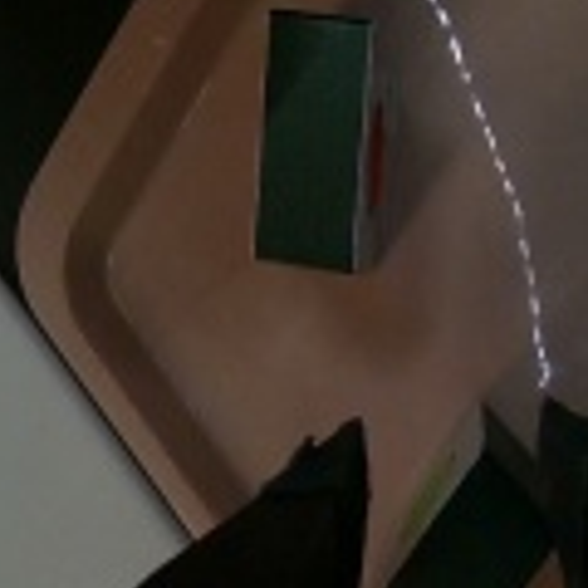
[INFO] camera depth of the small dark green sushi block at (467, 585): 15.0 cm
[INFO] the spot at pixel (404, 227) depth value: 18.5 cm
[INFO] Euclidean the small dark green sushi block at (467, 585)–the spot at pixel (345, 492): 4.3 cm
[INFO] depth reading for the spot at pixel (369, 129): 15.8 cm
